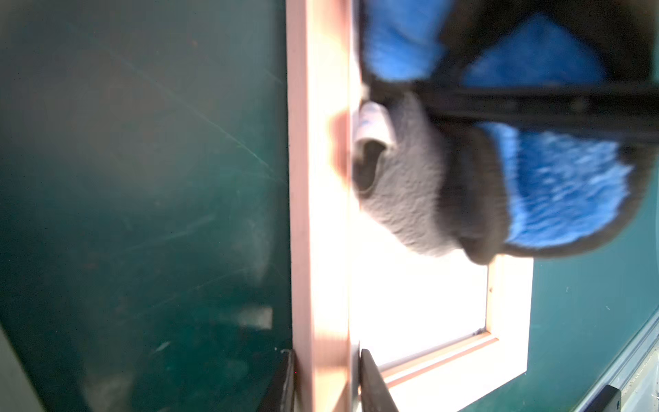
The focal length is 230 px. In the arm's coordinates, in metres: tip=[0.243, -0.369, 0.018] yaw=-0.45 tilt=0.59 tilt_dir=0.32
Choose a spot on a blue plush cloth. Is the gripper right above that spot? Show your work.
Blue plush cloth: at (564, 173)
Going straight down, the gripper lands at: (327, 343)
Error right in the picture ≈ 0.036 m
Error up in the picture ≈ 0.062 m
Picture right, in the arm's axes = (cos(yaw), sin(yaw)) = (cos(-0.45), sin(-0.45)) = (0.900, -0.435)
Picture up, in the arm's axes = (-sin(yaw), cos(yaw)) = (0.435, 0.900)
Move = error right * picture right + error up * picture up = 0.036 * (0.900, -0.435) + 0.062 * (0.435, 0.900) = (0.059, 0.040) m
New position = tip + move = (0.243, -0.369) + (0.059, 0.040) = (0.302, -0.329) m
Length of the move = sqrt(0.059^2 + 0.040^2) = 0.071 m
Lined up (within 0.02 m)? 0.071 >= 0.02, so no
